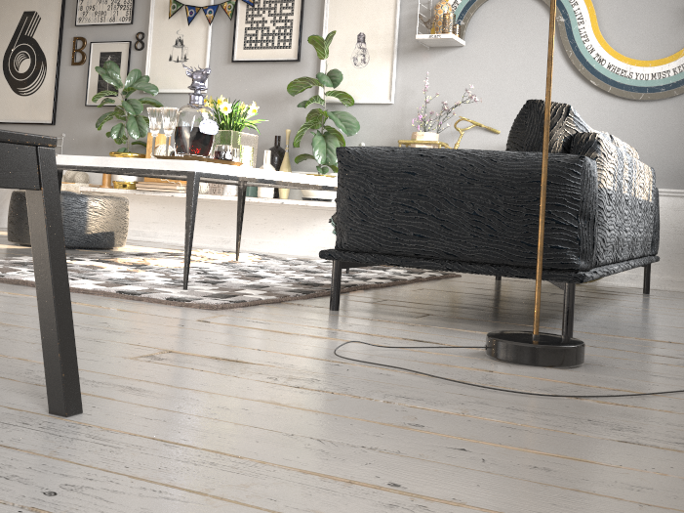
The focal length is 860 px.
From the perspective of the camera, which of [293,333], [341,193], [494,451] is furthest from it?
[341,193]

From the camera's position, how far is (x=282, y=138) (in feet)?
20.5

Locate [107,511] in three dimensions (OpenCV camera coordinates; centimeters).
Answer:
(-27, 29, 105)

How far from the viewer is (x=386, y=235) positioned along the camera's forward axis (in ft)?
9.63

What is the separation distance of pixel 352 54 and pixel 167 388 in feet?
15.0

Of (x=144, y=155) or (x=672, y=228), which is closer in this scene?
(x=672, y=228)

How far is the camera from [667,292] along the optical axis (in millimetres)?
4920

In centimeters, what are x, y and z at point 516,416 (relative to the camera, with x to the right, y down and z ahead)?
(33, 30, 164)

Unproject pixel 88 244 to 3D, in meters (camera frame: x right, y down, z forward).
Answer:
(-1.54, -0.08, 5.32)

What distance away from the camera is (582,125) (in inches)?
118

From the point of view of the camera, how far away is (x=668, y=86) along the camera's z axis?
5.03 m

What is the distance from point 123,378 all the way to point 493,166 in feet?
4.82

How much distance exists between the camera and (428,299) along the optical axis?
3.70 m

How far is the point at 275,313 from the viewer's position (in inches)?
115

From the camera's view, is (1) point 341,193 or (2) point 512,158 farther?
(1) point 341,193

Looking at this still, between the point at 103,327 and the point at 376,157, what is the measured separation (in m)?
1.07

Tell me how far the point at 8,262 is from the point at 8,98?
4005 millimetres

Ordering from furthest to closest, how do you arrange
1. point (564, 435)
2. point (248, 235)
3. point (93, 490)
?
point (248, 235)
point (564, 435)
point (93, 490)

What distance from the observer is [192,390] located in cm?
170

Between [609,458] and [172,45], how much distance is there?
5859mm

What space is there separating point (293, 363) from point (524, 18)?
13.2 ft

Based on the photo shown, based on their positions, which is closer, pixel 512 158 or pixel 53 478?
pixel 53 478

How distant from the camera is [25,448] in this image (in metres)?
1.28
